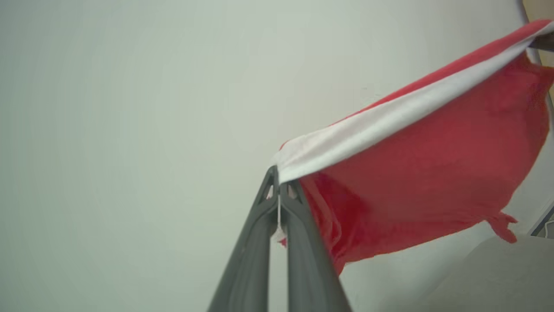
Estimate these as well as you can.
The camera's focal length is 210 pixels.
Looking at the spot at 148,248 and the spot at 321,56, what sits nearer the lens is the spot at 148,248.
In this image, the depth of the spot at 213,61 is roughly four hundred fifty-five millimetres.
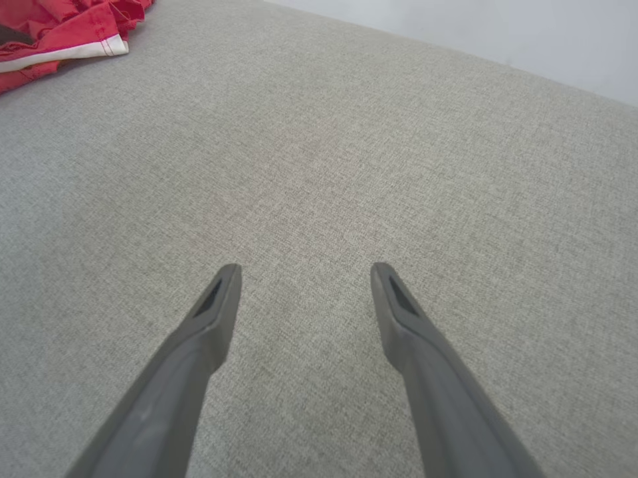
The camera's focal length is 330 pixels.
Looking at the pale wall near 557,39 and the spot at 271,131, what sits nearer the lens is the spot at 271,131.
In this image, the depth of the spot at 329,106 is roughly two hundred thirteen millimetres.
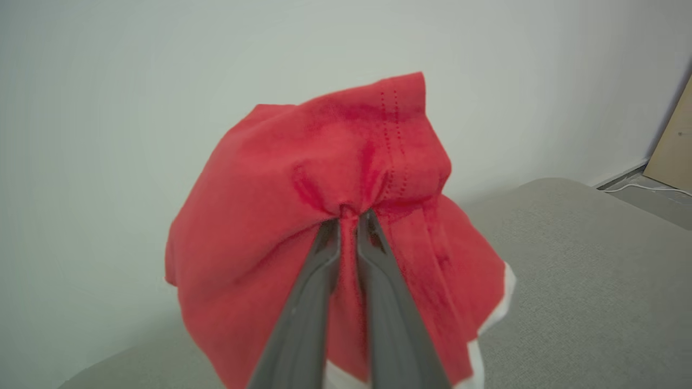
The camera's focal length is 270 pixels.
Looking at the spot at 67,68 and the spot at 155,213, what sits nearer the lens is the spot at 67,68.
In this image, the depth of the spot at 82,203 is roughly three hundred eighty-seven millimetres.
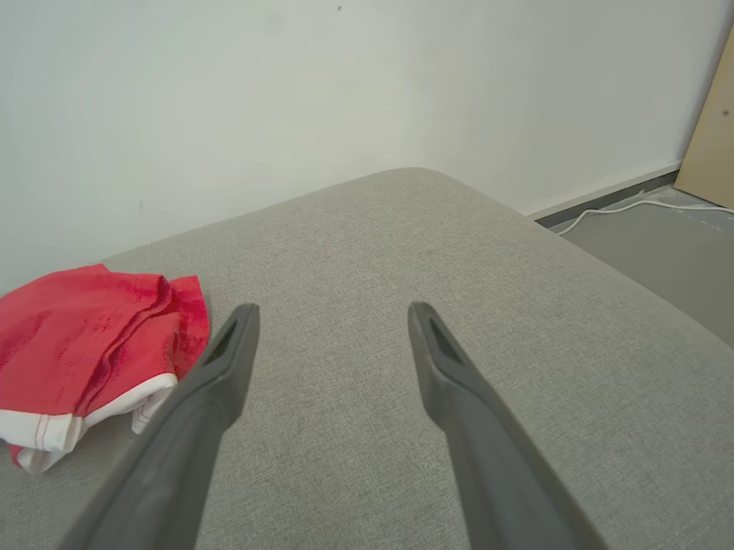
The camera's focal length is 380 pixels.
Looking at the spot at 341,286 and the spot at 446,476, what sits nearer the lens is the spot at 446,476.
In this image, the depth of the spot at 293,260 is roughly three hundred sixty-two millimetres.
